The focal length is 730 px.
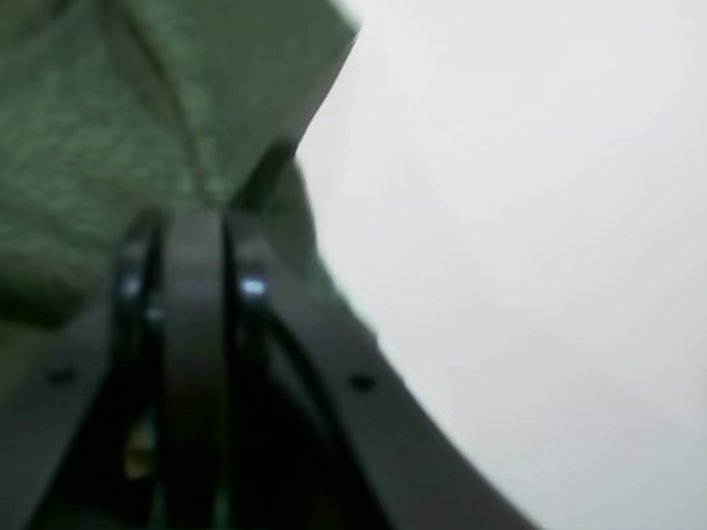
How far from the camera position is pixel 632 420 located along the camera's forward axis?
27.7 cm

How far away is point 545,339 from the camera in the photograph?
26.8 cm

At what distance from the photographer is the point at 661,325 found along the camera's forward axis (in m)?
0.276

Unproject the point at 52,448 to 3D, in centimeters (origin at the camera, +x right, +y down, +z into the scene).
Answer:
(-3.0, 1.8, 6.7)

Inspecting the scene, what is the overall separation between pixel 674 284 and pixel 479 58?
10.3cm

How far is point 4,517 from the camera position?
5.8 cm

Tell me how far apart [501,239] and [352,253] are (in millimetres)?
51

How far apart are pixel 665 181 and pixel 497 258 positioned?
0.198 ft

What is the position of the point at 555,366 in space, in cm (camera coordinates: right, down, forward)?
(6.8, 3.6, 27.0)

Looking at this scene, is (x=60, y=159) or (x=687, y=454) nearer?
(x=60, y=159)

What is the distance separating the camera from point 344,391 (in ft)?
0.269

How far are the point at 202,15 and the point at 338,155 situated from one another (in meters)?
0.062

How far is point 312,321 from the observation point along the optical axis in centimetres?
9.4

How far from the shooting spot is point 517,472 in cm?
27.1

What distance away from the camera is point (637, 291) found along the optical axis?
27.3 cm

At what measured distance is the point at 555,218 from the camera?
0.265m

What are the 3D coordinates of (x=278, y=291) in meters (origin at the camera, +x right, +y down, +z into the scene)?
(-0.011, 0.004, 0.100)

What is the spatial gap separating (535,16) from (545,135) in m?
0.038

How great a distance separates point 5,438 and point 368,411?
0.126 feet
